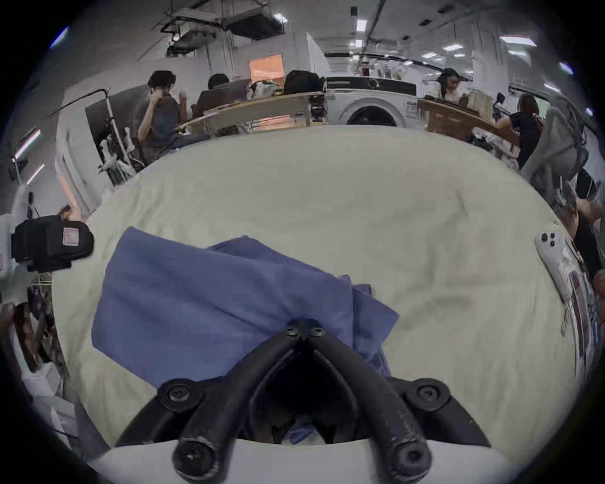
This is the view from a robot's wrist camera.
<question>Quick one: depth of the surface at (316, 336) in m?</question>
<answer>0.08</answer>
<question>what is distance of the surface at (244, 120) to the camera
I need it in m.</question>
<answer>1.01</answer>
<question>The surface at (289, 291) vs the surface at (184, 136), which is nearer the lens?</question>
<answer>surface at (289, 291)</answer>
<question>how far is it the surface at (316, 336) to the surface at (295, 292)
I need it in m.</question>
<answer>0.04</answer>
<question>Work out how far the surface at (323, 241) is from the camera's viewpoint. I need it in m.</question>
<answer>0.18</answer>
<question>depth from camera for the surface at (295, 292)
I need it in m.</question>
<answer>0.12</answer>
